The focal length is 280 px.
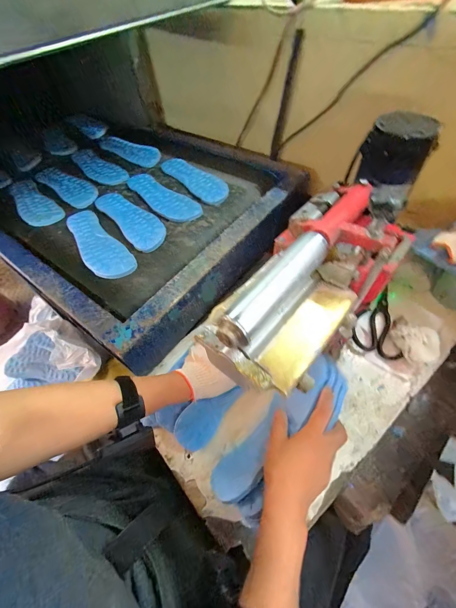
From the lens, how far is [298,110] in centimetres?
62.6

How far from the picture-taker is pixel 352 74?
51.1cm

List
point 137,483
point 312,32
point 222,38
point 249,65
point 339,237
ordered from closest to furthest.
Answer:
point 339,237 → point 137,483 → point 312,32 → point 222,38 → point 249,65

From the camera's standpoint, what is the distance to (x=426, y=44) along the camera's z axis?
432 millimetres

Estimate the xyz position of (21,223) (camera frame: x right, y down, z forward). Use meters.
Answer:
(-0.461, -0.180, 0.615)

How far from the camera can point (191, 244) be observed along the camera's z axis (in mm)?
547

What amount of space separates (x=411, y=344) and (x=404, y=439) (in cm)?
15.3

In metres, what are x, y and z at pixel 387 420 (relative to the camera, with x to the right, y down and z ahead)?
(0.254, 0.186, 0.438)

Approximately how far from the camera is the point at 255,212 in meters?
0.584

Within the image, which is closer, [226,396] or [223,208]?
[226,396]

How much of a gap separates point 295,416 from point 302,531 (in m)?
0.127

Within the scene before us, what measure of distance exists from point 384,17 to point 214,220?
0.421m

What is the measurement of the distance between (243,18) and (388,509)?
3.177 ft

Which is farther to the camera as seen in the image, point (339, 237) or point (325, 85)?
point (325, 85)

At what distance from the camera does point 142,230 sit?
57.5 centimetres

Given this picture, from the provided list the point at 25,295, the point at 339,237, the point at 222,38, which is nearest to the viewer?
the point at 339,237

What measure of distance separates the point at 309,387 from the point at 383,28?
58.2 centimetres

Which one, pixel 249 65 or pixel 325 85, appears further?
pixel 249 65

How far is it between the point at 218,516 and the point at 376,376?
336 millimetres

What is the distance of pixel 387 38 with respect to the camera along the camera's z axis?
45.4 centimetres

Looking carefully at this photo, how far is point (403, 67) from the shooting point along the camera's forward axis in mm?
463

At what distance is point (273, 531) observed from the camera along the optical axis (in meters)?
0.279

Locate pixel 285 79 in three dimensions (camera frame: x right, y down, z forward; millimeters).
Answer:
(125, -492, 602)
